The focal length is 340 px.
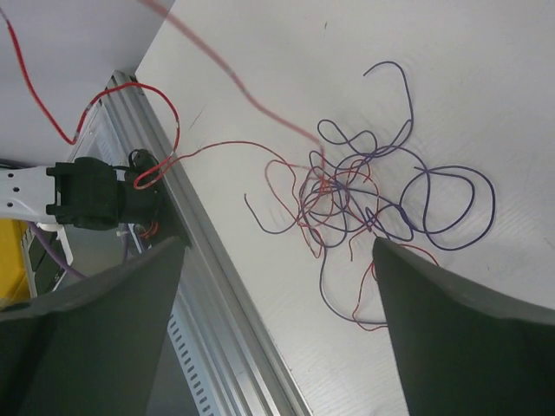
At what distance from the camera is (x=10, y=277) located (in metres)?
2.03

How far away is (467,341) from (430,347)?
2.1cm

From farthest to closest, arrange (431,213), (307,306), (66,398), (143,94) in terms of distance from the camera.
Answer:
(143,94)
(307,306)
(431,213)
(66,398)

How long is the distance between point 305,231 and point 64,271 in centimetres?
62.1

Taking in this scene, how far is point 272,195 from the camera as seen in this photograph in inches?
15.57

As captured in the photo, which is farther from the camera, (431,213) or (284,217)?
(284,217)

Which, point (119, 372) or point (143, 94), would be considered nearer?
point (119, 372)

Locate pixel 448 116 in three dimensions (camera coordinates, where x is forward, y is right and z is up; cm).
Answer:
(28.8, 14.6, 8.3)

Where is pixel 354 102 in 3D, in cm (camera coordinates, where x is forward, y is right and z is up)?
(34.2, 7.7, 11.2)

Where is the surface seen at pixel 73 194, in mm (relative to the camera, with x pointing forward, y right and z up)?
(407, -249, 22)

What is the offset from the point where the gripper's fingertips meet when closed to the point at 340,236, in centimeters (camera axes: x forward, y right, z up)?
(19.1, 6.3, -0.6)

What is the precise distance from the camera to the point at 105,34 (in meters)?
0.59

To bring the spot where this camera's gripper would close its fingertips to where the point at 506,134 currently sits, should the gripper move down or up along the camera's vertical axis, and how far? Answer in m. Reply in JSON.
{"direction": "up", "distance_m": 0.079}

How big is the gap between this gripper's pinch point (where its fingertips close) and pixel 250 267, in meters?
0.27

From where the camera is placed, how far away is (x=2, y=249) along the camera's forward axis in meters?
1.86

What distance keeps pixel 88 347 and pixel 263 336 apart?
33.0cm

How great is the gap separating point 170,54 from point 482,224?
520mm

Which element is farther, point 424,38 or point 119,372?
point 424,38

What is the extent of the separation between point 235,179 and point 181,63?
237 mm

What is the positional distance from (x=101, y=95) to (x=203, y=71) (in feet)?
0.97

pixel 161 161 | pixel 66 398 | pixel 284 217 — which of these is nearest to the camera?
pixel 66 398

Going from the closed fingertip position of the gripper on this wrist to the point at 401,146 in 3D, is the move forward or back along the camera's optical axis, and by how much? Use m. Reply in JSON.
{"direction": "forward", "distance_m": 0.161}

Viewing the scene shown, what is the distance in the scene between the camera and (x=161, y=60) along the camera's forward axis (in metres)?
0.57

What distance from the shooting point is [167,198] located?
1.663ft

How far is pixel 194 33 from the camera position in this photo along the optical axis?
517mm

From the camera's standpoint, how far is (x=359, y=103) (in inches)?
13.35

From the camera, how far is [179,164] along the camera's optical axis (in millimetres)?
512
